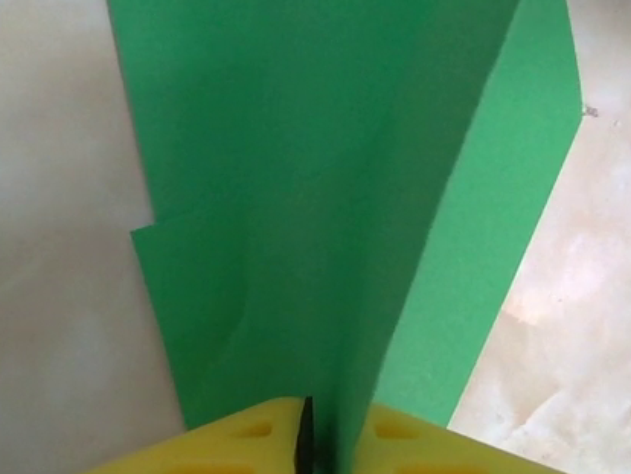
Along the viewing direction, how far away is point (608, 104)?
Answer: Roughly 13.5 centimeters.
Of point (208, 448) and point (582, 105), which has the smaller depth?
Answer: Point (208, 448).
Is point (522, 157) more distant from the camera than 6 centimeters? Reply YES or NO.
Answer: YES.
Check whether the distance from the camera to point (197, 22) is below 4.5 centimeters. Reply YES or NO.
Answer: NO.
how far away is point (119, 377) from the camera in this shot
Answer: Roughly 9.1 centimeters.
how about point (179, 246), is it farther than 5 centimeters from the camera
Reply YES or NO.
Answer: YES.
Could you tell me how far apart point (179, 246) and point (119, 377) really are?
Answer: Roughly 2.1 centimeters.
